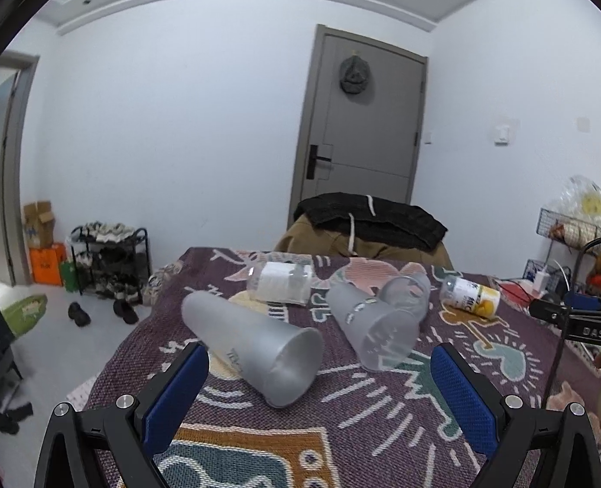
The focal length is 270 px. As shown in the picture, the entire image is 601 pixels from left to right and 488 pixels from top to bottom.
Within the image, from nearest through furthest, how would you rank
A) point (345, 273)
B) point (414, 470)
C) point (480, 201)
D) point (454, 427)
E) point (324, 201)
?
point (414, 470), point (454, 427), point (345, 273), point (324, 201), point (480, 201)

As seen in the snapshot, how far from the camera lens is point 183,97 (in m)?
1.46

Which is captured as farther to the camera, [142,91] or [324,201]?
[142,91]

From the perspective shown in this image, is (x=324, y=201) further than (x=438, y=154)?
No

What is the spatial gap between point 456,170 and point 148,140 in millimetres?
1957

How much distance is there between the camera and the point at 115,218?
1.61m

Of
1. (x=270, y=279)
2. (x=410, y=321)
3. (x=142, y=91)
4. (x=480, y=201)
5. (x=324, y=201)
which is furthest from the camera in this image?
(x=142, y=91)

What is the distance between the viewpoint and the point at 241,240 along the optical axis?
5.894ft

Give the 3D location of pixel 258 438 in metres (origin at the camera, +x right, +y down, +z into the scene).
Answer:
(-0.040, 0.168, 0.185)

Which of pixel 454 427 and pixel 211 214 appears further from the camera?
pixel 211 214

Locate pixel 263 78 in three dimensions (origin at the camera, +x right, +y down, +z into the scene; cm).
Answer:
(-25.7, -109.5, 149.7)

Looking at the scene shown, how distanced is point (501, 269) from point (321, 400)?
1142 millimetres

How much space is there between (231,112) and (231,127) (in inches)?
4.03

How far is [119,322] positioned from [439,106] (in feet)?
8.28

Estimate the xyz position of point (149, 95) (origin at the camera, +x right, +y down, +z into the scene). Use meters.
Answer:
(-1.047, -1.041, 1.410)

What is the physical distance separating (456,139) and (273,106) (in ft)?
3.79

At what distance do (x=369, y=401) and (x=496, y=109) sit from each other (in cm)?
143.7

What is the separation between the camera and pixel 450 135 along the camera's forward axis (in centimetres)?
136.3

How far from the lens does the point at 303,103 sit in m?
1.57

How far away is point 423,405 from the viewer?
0.759 ft

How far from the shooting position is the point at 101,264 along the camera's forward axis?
147.6 centimetres

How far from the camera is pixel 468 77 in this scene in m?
1.12

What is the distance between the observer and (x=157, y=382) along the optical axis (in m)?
0.07
